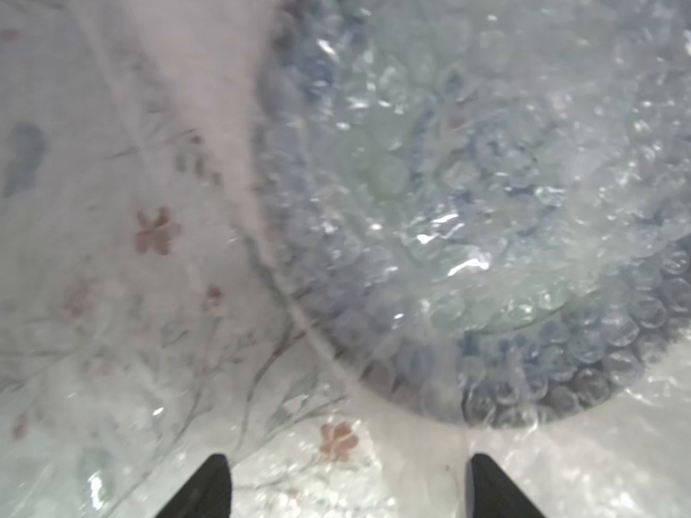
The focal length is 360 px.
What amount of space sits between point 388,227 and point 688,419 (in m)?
0.124

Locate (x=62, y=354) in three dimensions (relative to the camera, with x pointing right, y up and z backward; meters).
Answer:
(-0.098, -0.031, -0.128)

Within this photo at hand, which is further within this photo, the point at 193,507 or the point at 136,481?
the point at 136,481

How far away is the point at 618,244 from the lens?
11.3 centimetres

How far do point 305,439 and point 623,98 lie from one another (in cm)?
14.8

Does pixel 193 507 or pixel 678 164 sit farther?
pixel 678 164

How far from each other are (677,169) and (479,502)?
0.114 m

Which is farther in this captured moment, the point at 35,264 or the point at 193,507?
the point at 35,264

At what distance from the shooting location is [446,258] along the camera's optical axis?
11.4cm

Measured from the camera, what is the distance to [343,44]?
11.0 centimetres

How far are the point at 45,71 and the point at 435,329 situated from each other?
15.1 cm

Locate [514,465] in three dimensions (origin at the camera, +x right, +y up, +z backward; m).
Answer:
(0.059, -0.067, -0.121)

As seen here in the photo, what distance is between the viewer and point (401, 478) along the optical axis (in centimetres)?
12.4

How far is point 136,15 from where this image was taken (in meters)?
0.121

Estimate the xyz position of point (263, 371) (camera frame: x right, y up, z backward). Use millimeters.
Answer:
(-29, -37, -126)

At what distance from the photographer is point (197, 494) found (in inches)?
2.89

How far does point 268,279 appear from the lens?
0.123 metres

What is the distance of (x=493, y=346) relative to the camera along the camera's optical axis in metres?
0.117

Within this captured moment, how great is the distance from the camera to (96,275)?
126 mm

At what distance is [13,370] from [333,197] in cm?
12.5
